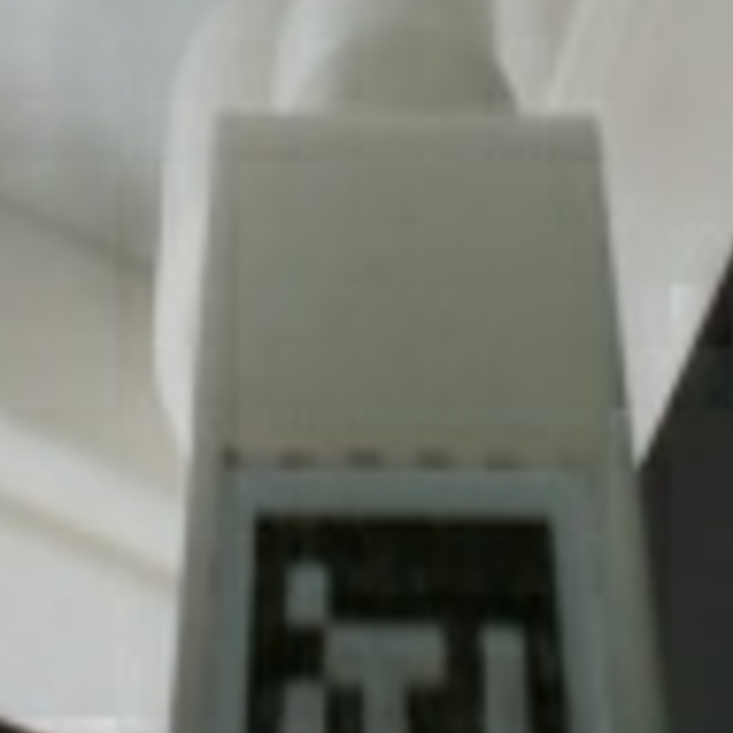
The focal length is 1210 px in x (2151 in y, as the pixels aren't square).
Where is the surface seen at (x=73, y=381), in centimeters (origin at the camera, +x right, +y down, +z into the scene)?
(-3.7, 0.1, 15.2)

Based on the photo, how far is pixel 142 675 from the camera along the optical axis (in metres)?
0.16

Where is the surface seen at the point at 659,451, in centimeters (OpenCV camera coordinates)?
(4.5, 0.7, 19.2)

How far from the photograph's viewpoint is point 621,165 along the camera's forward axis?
0.456ft

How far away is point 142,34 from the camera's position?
0.15m

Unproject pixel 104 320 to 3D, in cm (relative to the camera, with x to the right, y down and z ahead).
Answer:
(-3.5, -0.3, 15.9)

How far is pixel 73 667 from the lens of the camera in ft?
0.53

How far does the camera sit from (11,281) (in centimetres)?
15.5

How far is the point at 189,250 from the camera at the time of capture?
13.8 centimetres

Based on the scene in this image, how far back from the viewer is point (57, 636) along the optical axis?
0.16 meters

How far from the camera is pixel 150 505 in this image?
151 mm

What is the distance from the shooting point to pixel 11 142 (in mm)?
158
